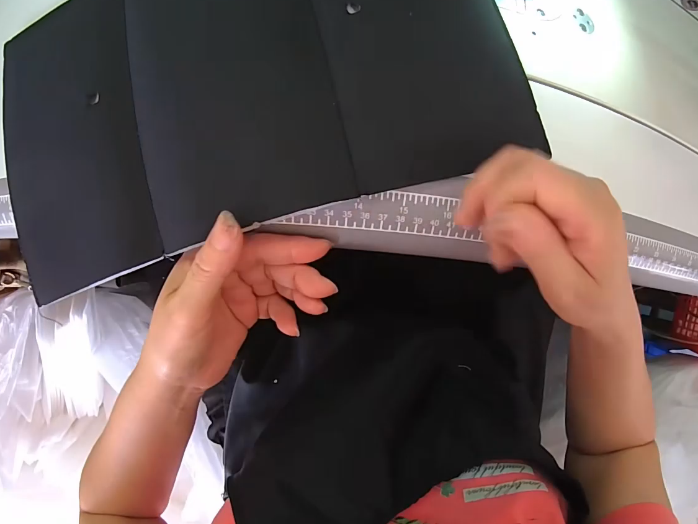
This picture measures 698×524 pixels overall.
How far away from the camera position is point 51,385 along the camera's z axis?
432 millimetres

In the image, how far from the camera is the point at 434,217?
215mm

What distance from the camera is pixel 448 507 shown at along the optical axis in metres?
0.197

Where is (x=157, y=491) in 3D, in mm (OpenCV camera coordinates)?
(-158, 184, 241)

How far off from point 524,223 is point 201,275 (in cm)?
15.2

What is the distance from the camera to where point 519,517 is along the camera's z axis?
17.8cm

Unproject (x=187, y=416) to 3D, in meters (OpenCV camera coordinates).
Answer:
(-0.116, 0.109, 0.240)

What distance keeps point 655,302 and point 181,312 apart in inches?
47.44

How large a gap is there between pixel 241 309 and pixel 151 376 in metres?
0.075

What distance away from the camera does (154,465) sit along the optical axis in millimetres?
224

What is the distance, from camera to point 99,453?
22.7cm

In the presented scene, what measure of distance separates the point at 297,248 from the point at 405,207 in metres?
0.065

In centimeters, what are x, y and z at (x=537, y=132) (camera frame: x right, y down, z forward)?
(11.3, -8.1, 20.2)

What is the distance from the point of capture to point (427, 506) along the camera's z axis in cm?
20.2

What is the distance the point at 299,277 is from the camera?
0.733 feet

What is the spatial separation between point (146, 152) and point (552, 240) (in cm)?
21.6

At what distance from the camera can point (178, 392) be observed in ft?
0.696

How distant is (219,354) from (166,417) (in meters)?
0.057
